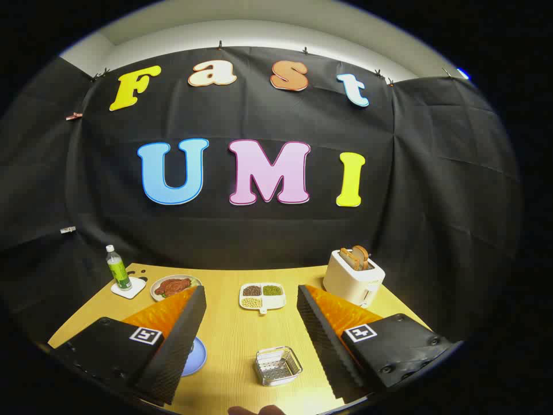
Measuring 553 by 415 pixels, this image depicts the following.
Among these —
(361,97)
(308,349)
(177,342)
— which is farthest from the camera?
(361,97)

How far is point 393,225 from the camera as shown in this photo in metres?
0.92

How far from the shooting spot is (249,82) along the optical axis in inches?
27.48

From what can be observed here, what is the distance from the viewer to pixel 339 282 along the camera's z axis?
53.4 cm

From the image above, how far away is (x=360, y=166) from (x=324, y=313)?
3.010 feet

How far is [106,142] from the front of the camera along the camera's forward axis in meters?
0.59

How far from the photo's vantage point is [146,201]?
69.3cm

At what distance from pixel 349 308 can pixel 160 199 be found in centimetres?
82.0

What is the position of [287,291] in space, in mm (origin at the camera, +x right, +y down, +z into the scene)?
(48, 356, 640)

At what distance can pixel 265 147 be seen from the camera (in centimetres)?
75.7

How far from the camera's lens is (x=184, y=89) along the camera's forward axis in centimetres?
63.9

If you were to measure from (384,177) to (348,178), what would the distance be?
0.833 ft

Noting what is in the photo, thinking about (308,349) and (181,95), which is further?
(181,95)

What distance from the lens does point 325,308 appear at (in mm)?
103

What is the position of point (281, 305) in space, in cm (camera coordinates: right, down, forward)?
(2.5, 36.2, 53.4)

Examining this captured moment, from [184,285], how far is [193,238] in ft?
0.82

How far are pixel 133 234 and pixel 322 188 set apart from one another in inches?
36.39

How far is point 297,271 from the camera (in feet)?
2.63

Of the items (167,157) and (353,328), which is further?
(167,157)

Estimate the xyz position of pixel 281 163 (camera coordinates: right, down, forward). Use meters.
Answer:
(0.026, -0.213, 0.777)

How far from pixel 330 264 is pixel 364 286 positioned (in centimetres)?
18.5

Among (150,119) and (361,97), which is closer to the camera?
(150,119)

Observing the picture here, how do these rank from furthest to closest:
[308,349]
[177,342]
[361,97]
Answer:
[361,97]
[308,349]
[177,342]
